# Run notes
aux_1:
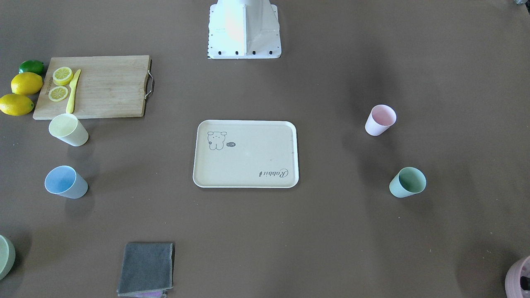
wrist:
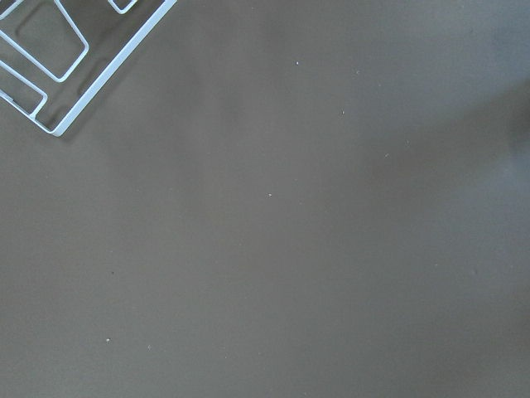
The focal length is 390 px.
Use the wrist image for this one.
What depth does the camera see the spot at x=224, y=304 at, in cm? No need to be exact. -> 36
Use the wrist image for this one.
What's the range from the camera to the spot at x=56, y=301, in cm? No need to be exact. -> 35
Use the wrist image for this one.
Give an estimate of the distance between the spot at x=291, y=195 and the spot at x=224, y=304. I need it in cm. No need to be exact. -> 12
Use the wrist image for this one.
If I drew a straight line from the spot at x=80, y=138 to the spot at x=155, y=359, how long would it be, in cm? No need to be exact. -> 22
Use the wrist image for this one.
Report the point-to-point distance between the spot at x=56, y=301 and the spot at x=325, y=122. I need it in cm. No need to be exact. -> 30
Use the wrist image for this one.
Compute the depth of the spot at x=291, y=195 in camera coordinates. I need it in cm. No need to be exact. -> 37
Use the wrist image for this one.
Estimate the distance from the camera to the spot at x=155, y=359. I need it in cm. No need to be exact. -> 36
